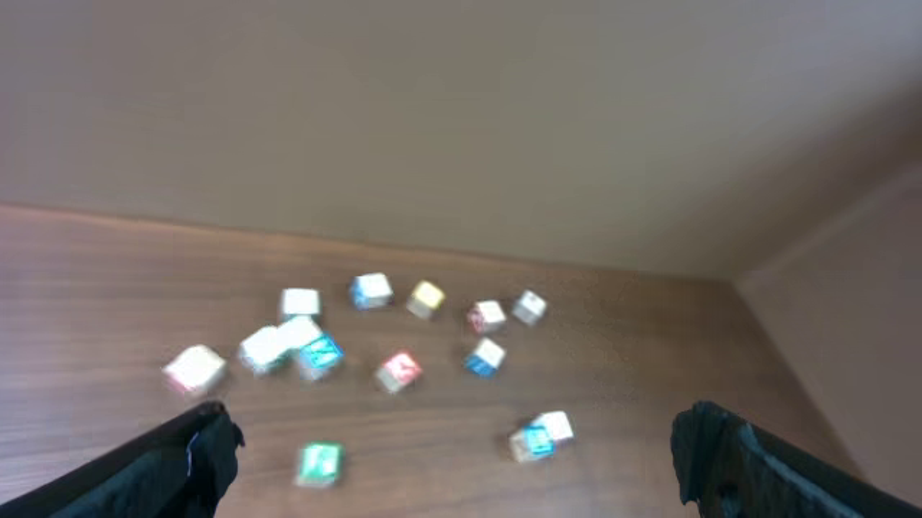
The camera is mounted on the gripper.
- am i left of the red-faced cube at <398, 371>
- no
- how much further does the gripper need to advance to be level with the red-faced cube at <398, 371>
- 12.7in
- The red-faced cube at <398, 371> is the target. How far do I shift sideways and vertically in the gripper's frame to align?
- 2.6in left, 9.9in down
